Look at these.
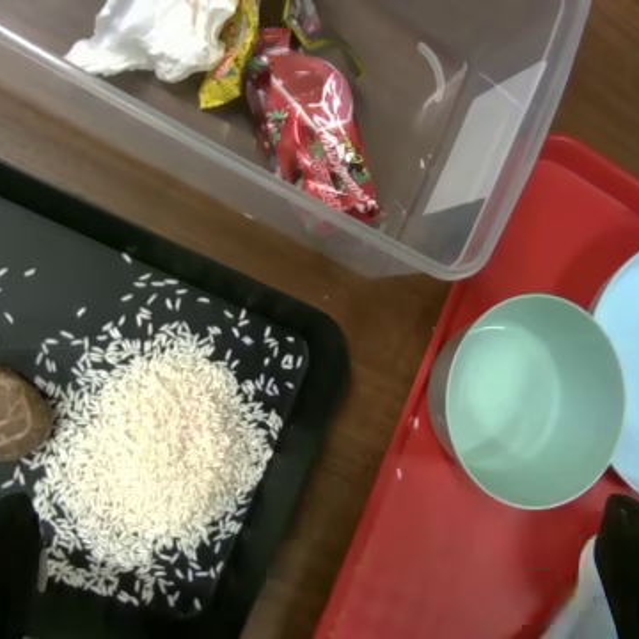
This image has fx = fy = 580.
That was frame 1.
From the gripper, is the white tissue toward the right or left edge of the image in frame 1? left
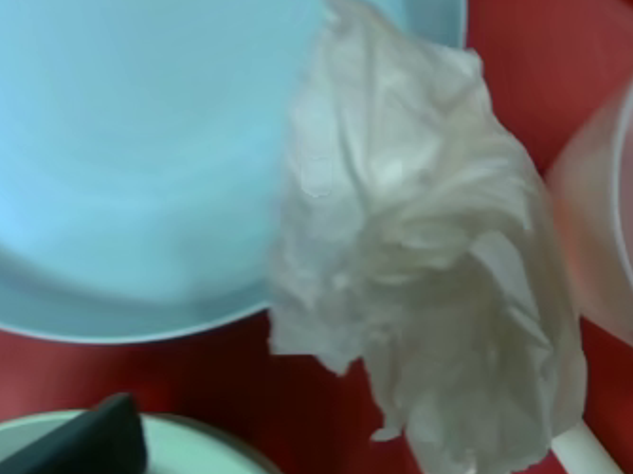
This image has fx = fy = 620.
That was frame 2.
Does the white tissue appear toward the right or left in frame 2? right
